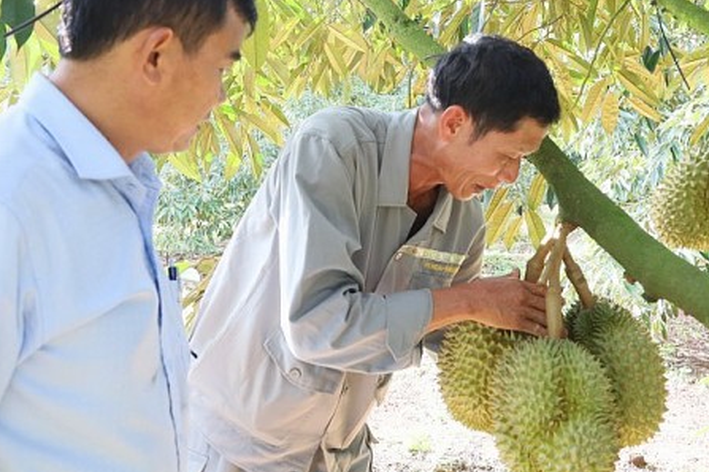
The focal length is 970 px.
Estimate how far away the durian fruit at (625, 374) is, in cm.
156.7
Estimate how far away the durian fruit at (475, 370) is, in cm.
160.8
